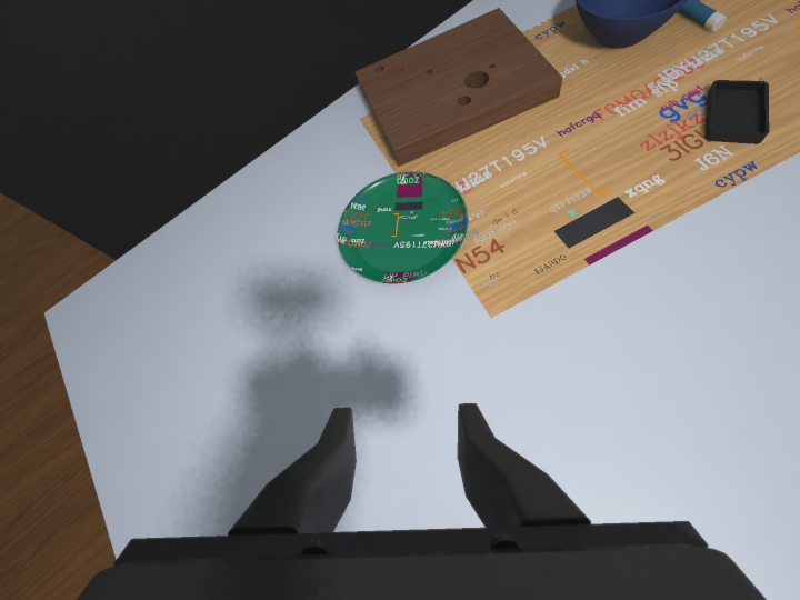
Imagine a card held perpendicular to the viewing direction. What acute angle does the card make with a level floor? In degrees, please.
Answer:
27 degrees
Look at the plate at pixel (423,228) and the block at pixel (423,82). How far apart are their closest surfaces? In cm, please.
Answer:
1.9 cm
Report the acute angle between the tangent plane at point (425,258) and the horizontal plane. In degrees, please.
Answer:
2 degrees
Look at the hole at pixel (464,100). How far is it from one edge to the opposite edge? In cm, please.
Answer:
1.5 cm
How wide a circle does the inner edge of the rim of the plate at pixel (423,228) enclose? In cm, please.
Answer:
13.4 cm
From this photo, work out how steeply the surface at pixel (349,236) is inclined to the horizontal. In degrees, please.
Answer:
22 degrees
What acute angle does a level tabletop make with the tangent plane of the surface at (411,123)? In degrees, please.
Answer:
0 degrees
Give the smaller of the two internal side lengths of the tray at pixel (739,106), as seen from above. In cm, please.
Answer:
4.1 cm
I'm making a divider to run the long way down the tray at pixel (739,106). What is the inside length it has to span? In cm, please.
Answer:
6.5 cm
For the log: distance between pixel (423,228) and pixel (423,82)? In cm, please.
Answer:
19.3 cm
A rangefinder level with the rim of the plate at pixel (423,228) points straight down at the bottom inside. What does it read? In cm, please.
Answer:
0.8 cm
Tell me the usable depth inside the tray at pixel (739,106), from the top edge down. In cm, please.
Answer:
0.8 cm
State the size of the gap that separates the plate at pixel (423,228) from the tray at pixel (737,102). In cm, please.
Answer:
24.1 cm
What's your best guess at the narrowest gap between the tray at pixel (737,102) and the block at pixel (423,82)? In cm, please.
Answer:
14.3 cm
